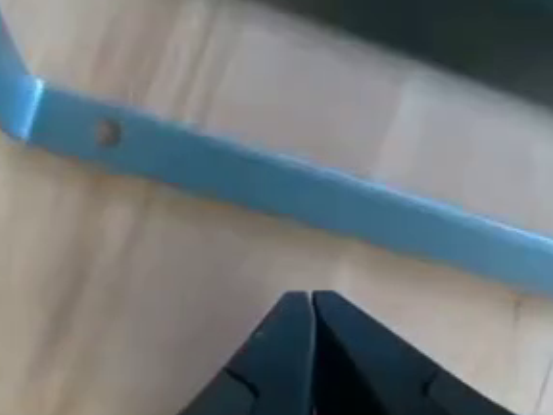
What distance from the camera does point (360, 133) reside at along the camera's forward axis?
0.168 m

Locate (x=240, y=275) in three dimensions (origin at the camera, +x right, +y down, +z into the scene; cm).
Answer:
(-0.9, 1.7, 15.8)

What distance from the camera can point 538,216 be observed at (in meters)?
0.182

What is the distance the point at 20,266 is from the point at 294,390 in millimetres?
98

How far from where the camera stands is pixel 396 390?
6.9 centimetres

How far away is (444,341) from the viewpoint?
173 millimetres

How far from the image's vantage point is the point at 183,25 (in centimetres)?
15.6

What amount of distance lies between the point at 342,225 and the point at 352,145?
0.071ft

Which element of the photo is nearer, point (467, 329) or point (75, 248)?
point (75, 248)

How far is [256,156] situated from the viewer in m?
0.158

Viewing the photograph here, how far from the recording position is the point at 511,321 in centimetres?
17.9

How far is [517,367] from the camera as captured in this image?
179 mm

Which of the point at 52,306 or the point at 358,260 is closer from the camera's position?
the point at 52,306

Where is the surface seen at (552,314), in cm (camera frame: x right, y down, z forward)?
(8.0, 3.1, 18.3)

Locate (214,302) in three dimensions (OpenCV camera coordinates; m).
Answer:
(-0.016, 0.024, 0.156)

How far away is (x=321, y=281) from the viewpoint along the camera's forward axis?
16.4 cm

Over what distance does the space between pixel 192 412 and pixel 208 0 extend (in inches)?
4.70

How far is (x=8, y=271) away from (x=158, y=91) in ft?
0.183

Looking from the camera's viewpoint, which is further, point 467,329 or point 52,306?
point 467,329

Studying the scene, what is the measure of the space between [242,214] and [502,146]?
3.08 inches

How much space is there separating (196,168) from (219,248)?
21 millimetres
